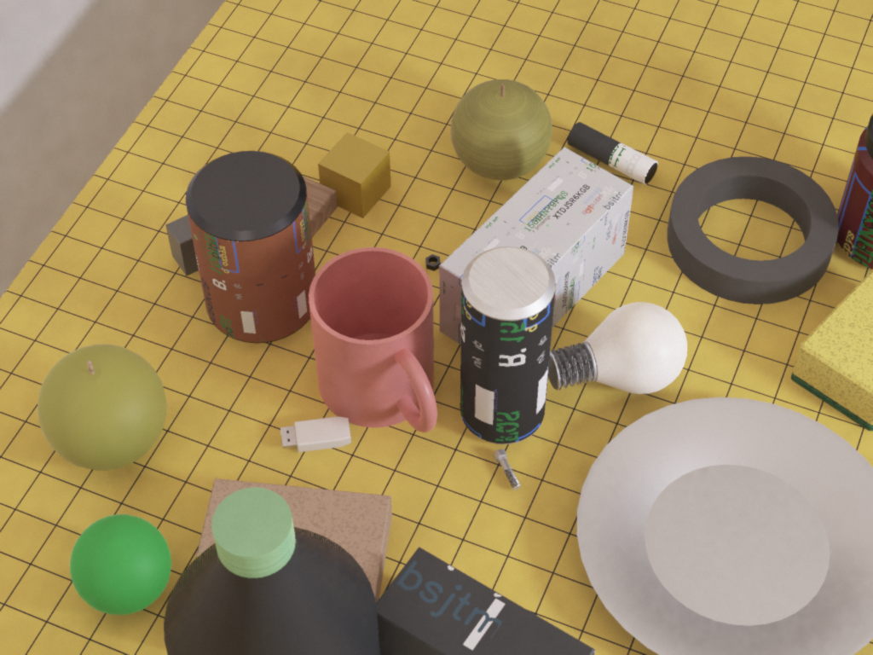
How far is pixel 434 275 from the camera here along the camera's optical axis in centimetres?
106.6

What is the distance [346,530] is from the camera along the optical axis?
91.9 centimetres

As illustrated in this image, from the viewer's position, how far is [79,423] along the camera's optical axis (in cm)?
92.3

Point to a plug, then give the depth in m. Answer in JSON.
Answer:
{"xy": [316, 434], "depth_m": 0.978}

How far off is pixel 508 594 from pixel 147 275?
0.34 m

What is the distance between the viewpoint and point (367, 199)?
3.578ft

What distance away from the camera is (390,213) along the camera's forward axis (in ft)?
3.61

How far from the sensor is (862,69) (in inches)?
46.63

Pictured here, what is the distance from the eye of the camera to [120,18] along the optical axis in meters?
1.35

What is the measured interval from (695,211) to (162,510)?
15.91 inches

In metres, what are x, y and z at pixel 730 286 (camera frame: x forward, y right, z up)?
(1.040, 0.193, 0.027)

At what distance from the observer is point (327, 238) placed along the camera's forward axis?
1.09 meters

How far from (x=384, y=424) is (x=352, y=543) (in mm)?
101

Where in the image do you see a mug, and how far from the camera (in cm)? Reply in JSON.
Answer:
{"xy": [375, 311], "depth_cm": 101.3}

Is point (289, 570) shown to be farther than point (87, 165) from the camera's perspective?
No

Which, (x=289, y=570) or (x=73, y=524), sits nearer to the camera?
(x=289, y=570)

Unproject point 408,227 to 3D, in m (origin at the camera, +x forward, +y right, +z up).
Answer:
(1.092, -0.019, 0.069)

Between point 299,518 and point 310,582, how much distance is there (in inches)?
12.18
